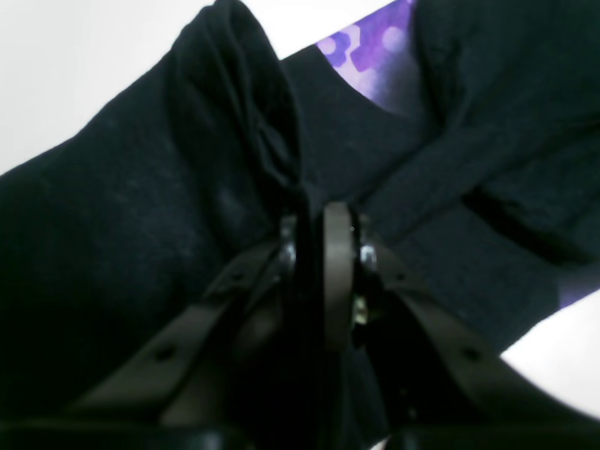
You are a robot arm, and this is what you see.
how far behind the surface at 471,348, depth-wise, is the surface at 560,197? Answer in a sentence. The front-to-back separation from the surface at 471,348 back to the surface at 560,197 is 79 mm.
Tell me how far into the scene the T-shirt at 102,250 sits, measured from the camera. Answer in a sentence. From where the picture was taken, the T-shirt at 102,250 is about 144 mm away.
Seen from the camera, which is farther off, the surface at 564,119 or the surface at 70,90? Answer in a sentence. Between the surface at 564,119 and the surface at 70,90, the greater distance from the camera belongs to the surface at 70,90.
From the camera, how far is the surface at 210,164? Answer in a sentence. The surface at 210,164 has a depth from the camera of 146 mm.
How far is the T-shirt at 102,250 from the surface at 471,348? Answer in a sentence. The T-shirt at 102,250 and the surface at 471,348 sit about 141 mm from each other.
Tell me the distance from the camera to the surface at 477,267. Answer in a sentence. The surface at 477,267 has a depth from the camera of 139 mm.
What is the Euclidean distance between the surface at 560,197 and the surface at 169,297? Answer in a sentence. Measured point to point, the surface at 560,197 and the surface at 169,297 are 172 mm apart.
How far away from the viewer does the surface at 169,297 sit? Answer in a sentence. In camera coordinates, the surface at 169,297 has a depth of 143 mm.
